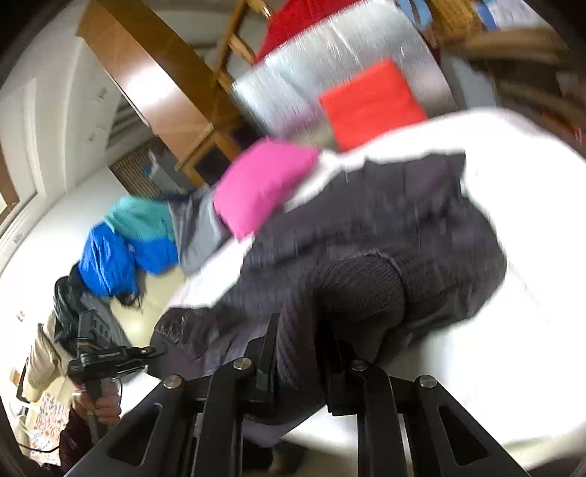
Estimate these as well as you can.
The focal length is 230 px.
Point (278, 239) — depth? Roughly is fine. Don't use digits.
forty-six centimetres
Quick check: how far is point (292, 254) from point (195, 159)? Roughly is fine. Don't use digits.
one hundred seven centimetres
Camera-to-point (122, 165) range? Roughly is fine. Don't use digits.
three hundred fifty-seven centimetres
